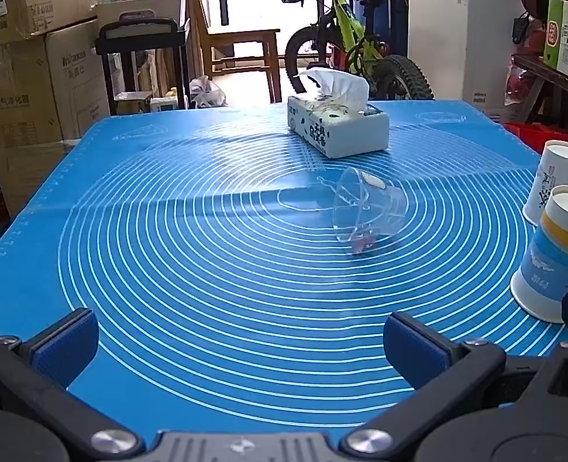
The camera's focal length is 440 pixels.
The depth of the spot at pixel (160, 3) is 837 mm.
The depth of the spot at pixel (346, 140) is 528 mm.
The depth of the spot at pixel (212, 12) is 2866 mm.
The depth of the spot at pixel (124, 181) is 499 mm.
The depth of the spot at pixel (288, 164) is 528 mm.
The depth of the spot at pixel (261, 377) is 262 mm.
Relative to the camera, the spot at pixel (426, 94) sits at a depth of 851 mm.
